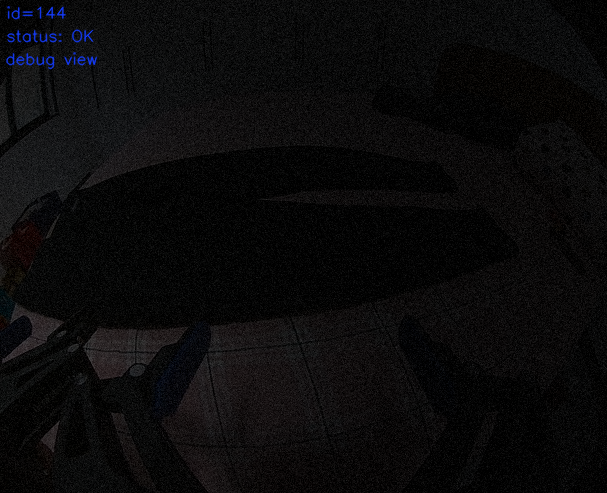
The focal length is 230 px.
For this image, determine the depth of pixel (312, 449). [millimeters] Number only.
118
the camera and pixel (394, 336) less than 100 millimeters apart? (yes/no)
No.
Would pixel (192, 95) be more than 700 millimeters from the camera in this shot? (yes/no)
Yes.
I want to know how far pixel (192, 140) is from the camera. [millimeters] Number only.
508
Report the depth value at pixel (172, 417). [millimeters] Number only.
124
